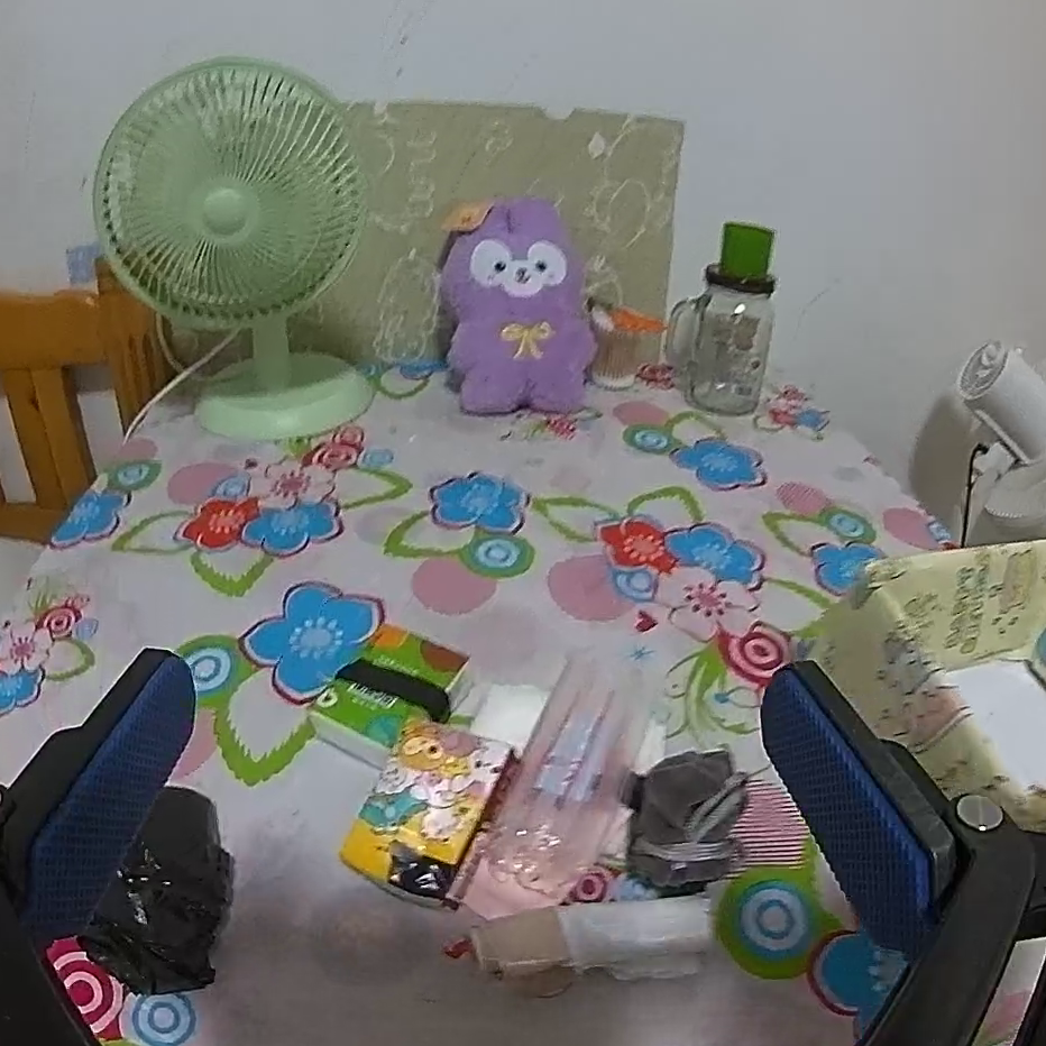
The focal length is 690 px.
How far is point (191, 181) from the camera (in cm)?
44.0
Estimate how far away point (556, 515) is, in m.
0.498
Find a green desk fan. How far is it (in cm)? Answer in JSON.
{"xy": [227, 183], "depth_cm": 44.3}
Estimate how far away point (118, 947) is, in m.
0.183
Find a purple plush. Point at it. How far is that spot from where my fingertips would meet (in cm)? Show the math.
Where the fingertips would meet: at (473, 639), depth: about 13.1 cm
Purple plush: at (513, 280), depth: about 63.0 cm
Ahead = object depth - fingertip depth = 63.0 - 13.1 = 49.9 cm
Right of the fingertips: about 3.7 cm
Down from the fingertips: about -20.2 cm
Total distance = sqrt(ahead^2 + right^2 + down^2) = sqrt(49.9^2 + 3.7^2 + (-20.2)^2) = 54.0 cm
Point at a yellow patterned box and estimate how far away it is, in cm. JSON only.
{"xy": [425, 806], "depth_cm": 25.1}
